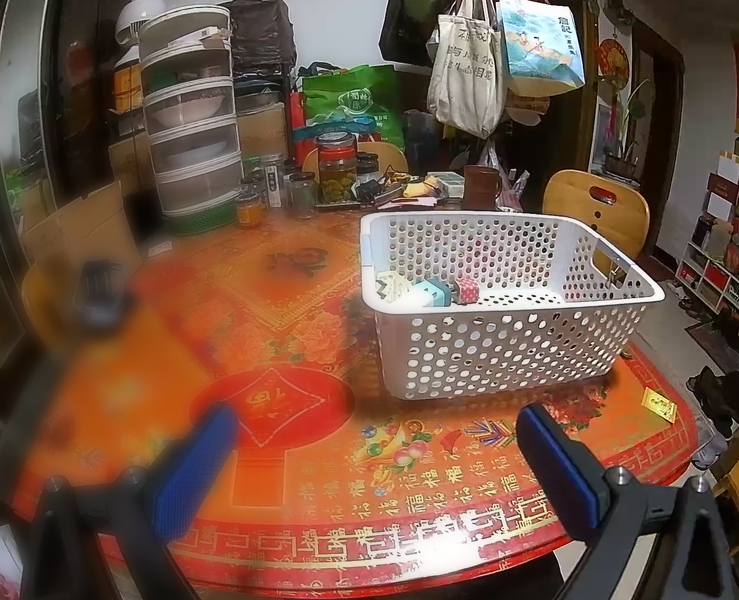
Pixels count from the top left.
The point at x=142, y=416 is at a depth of 29.4 centimeters.
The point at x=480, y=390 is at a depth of 29.9 centimeters.
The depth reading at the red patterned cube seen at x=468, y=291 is 42.2 centimeters.
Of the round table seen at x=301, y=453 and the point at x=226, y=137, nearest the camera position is the round table seen at x=301, y=453.
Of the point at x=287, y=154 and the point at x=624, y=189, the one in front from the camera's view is the point at x=624, y=189.
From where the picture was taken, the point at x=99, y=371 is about 34.8 centimeters away.
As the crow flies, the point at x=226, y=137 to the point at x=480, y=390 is 80.5 centimeters.
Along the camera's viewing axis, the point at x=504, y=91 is 80.6 centimeters out.
